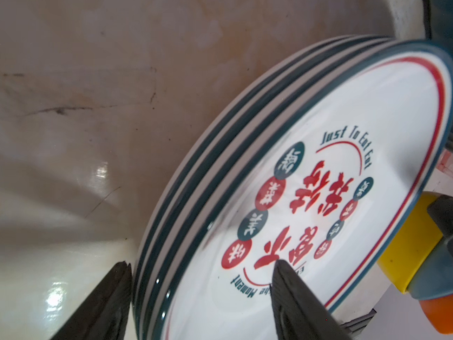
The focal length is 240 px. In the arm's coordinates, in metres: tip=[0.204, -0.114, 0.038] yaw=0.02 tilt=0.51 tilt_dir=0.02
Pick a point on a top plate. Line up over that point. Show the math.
Top plate: at (309, 189)
Spot straight below the gripper: (165, 224)
Error right in the image ≈ 0.073 m
Error up in the image ≈ 0.010 m
Image right, in the arm's axes = (cos(yaw), sin(yaw)) = (cos(0.02), sin(0.02)) = (1.000, 0.020)
Image up, in the arm's axes = (-sin(yaw), cos(yaw)) = (-0.020, 1.000)
Move = error right · image right + error up · image up = 0.073 · (1.000, 0.020) + 0.010 · (-0.020, 1.000) = (0.073, 0.011) m
Goal = tip + move = (0.204, -0.114) + (0.073, 0.011) = (0.277, -0.103) m
Distance to move = √(0.073² + 0.011²) = 0.074 m
Lined up to begin with (within 0.02 m)? 0.074 ≥ 0.02, so no
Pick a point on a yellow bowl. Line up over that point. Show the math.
Yellow bowl: at (417, 238)
Spot straight below the gripper: (165, 224)
Error right in the image ≈ 0.234 m
Error up in the image ≈ -0.091 m
Image right, in the arm's axes = (cos(yaw), sin(yaw)) = (cos(0.02), sin(0.02)) = (1.000, 0.020)
Image up, in the arm's axes = (-sin(yaw), cos(yaw)) = (-0.020, 1.000)
Move = error right · image right + error up · image up = 0.234 · (1.000, 0.020) + (-0.091) · (-0.020, 1.000) = (0.236, -0.086) m
Goal = tip + move = (0.204, -0.114) + (0.236, -0.086) = (0.440, -0.200) m
Distance to move = √(0.236² + (-0.086)²) = 0.251 m
Lined up to begin with (within 0.02 m)? 0.251 ≥ 0.02, so no
